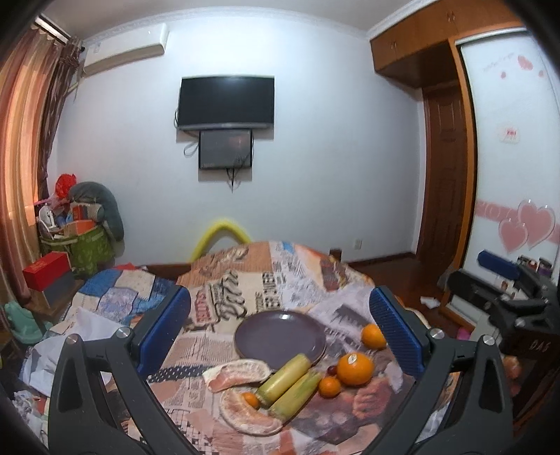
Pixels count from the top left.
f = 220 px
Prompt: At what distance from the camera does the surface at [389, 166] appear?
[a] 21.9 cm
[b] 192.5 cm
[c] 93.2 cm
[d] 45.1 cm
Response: [b] 192.5 cm

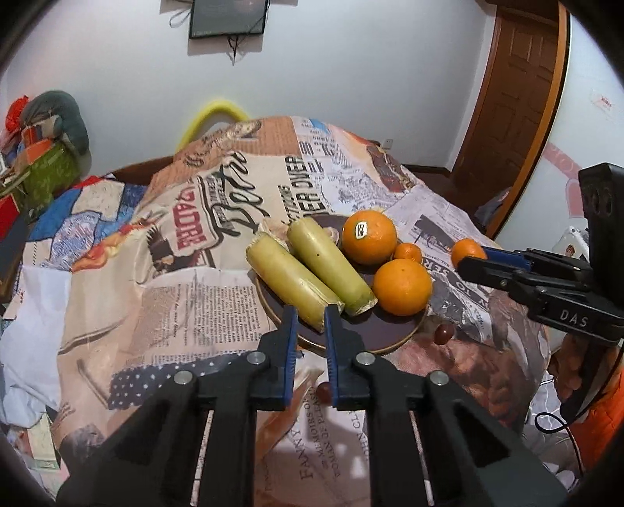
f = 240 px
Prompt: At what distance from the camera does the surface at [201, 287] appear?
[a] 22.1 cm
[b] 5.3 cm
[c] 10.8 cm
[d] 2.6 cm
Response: [a] 22.1 cm

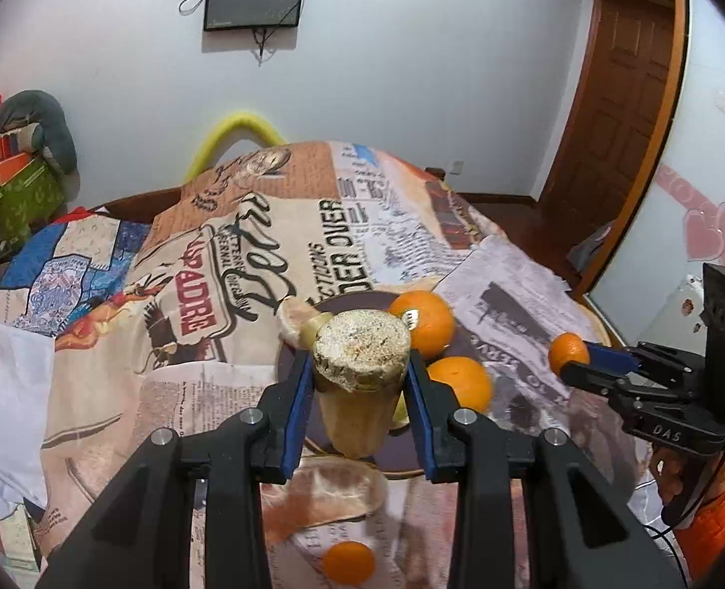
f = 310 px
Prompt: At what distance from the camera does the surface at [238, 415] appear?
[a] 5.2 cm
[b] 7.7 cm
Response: [b] 7.7 cm

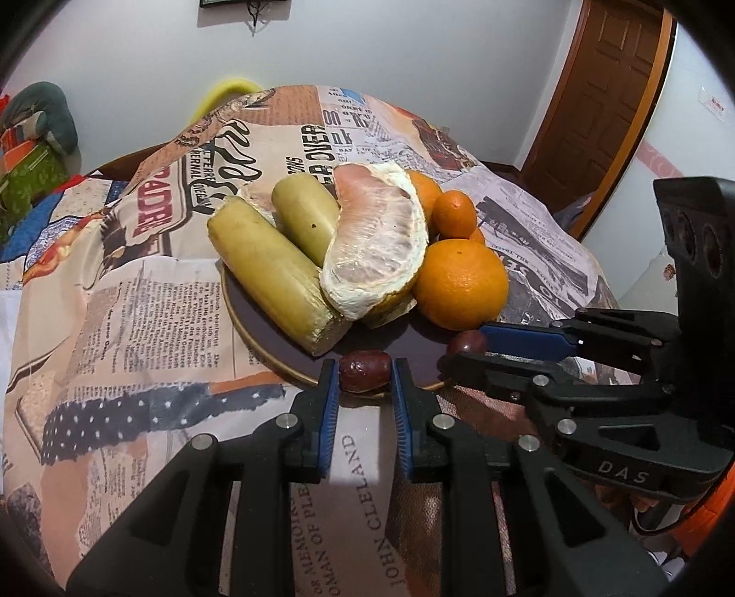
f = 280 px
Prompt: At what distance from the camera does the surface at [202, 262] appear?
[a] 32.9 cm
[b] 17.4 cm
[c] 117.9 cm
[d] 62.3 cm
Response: [b] 17.4 cm

